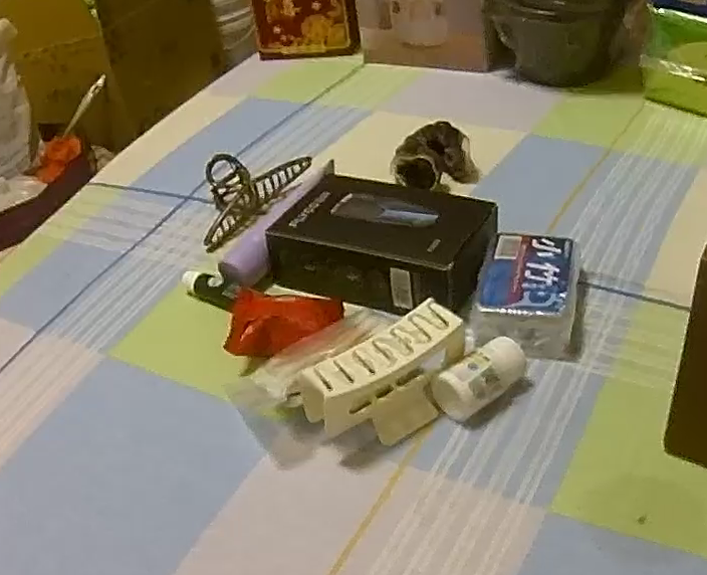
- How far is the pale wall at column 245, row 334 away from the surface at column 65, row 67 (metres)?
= pale wall not found
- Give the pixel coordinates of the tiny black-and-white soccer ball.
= tiny black-and-white soccer ball not found
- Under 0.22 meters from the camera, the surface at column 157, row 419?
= no
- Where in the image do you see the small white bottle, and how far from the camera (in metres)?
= column 483, row 378, 0.367 meters
